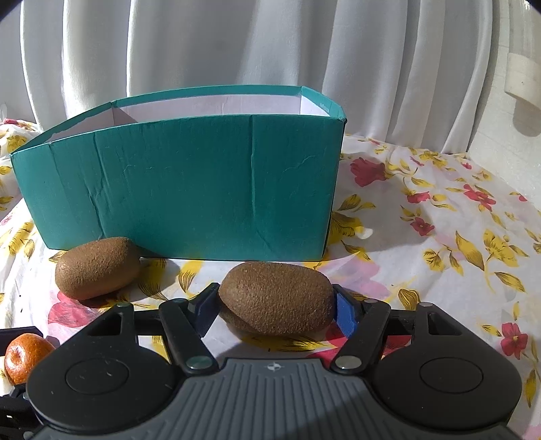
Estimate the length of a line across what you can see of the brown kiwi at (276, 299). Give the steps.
Actual size ≈ 4.0 cm
Edges: (275, 336), (278, 262)
Size in the image = √((278 - 275)² + (336 - 262)²) = 74 px
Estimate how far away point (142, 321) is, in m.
0.080
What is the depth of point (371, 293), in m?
0.165
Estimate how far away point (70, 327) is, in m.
0.124
